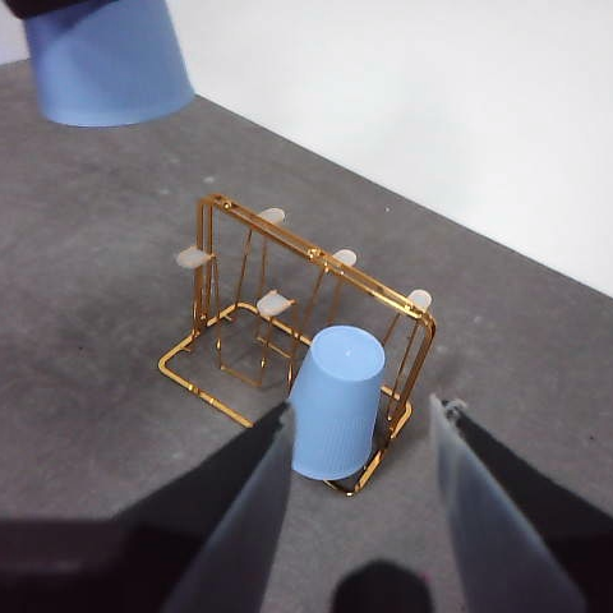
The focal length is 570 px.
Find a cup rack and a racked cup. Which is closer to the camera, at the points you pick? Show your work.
Cup rack: at (231, 333), depth ~ 59.9 cm
Racked cup: at (335, 402), depth ~ 41.0 cm
Depths: 41.0 < 59.9
Closer: racked cup
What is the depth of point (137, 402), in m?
0.513
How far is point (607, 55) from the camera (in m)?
0.670
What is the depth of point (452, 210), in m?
0.870
